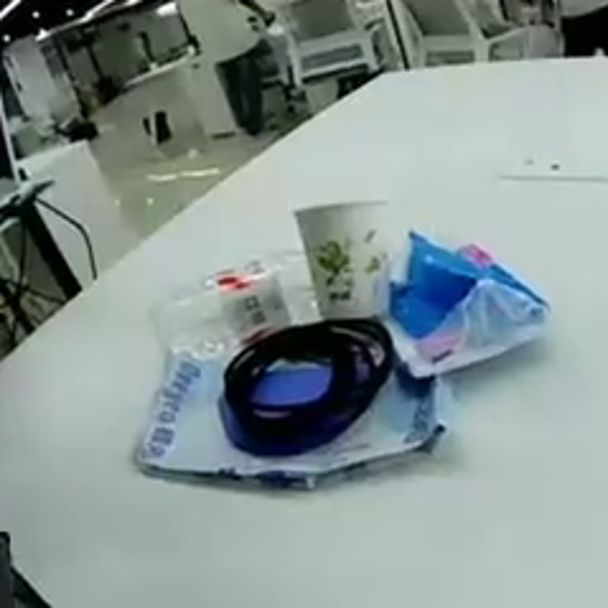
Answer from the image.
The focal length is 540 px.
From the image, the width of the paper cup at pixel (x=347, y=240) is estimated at 55 millimeters.
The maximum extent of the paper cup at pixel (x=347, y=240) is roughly 79 millimeters.
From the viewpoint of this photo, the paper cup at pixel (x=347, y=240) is 360 millimeters away.
